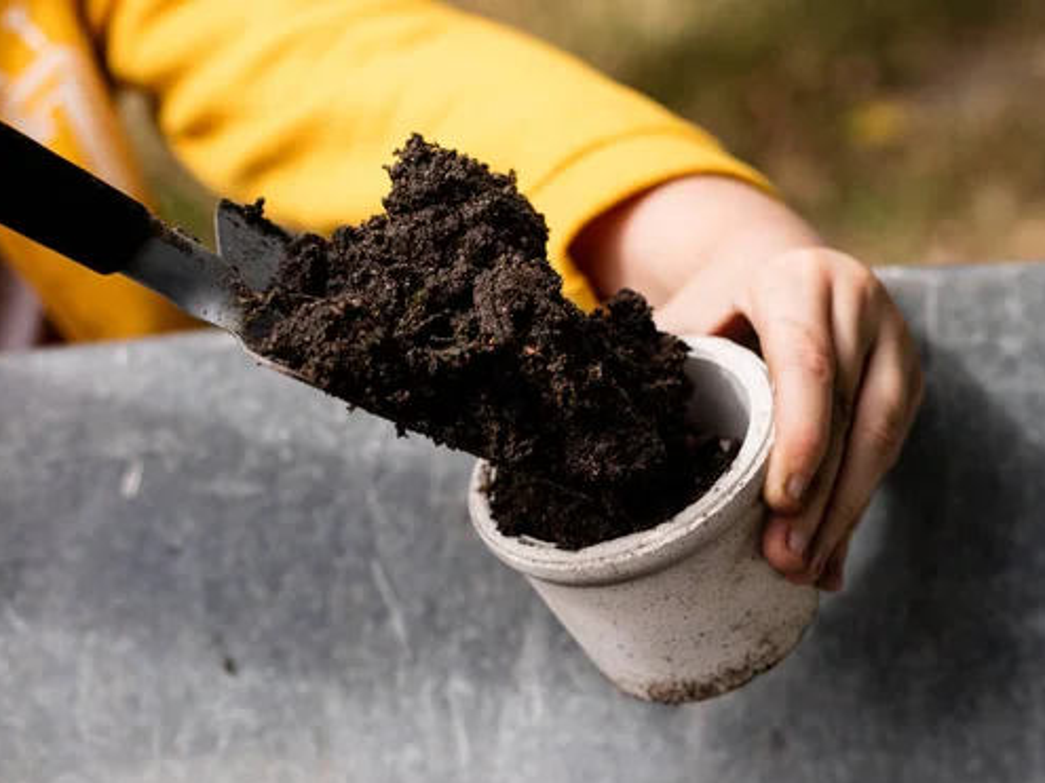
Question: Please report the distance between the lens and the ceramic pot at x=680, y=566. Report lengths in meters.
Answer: 0.403

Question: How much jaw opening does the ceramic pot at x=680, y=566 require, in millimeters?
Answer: 90

